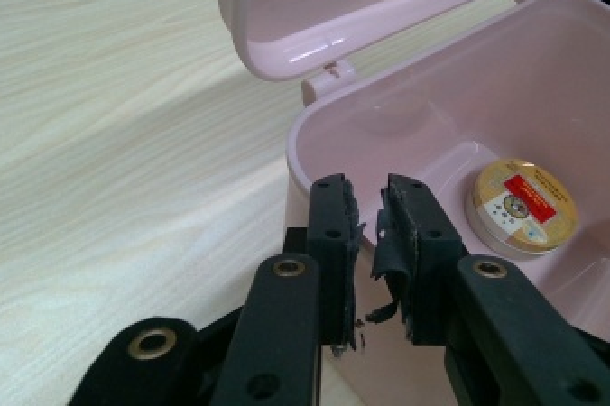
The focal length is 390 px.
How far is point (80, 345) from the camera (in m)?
0.19
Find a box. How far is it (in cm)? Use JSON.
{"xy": [558, 89], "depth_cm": 25.2}
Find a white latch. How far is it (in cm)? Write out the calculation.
Position in the image: (338, 76)
Endpoints: (302, 93), (352, 67)
Size in pixels = sqrt((352 - 302)^2 + (93 - 67)^2) = 56 px
Real size: about 2.0 cm
Depth = focal length * real size / size in pixels = 390 * 2.0 / 56 = 13.9 cm
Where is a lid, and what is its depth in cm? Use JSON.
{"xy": [304, 17], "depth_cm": 13.4}
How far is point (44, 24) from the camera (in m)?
0.31
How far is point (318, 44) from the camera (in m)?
0.14
